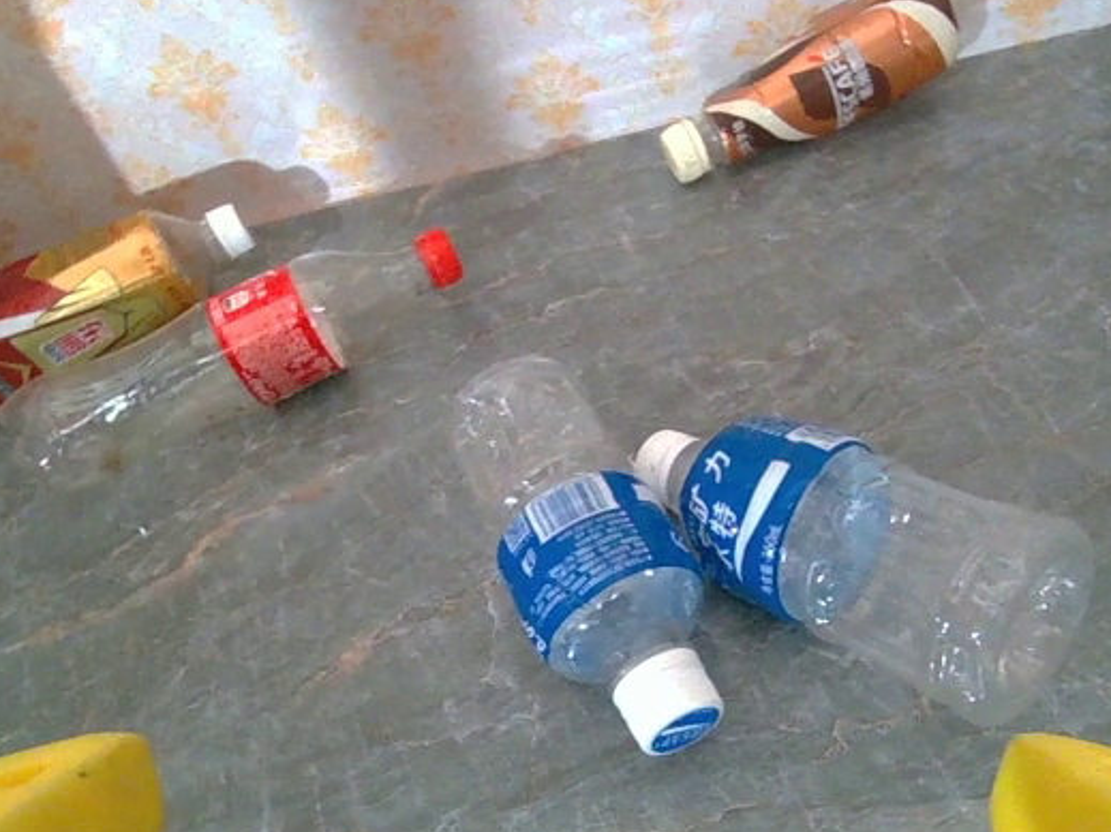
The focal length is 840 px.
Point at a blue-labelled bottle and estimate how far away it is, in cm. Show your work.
Location: (596, 563)
Endpoints: (517, 603), (662, 509)
Span in the image = sqrt((662 - 517)**2 + (603 - 509)**2) = 173 px
Physical span ~ 6.0 cm
Distance from the camera = focal length * physical span / span in the image = 840 * 6.0 / 173 = 29.1 cm
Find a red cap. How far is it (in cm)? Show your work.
Location: (433, 247)
Endpoints: (427, 232), (452, 283)
Span in the image = sqrt((452 - 427)**2 + (283 - 232)**2) = 57 px
Physical span ~ 3.0 cm
Distance from the camera = focal length * physical span / span in the image = 840 * 3.0 / 57 = 44.2 cm
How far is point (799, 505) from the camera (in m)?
0.267
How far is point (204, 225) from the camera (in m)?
0.509
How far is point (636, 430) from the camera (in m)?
0.385
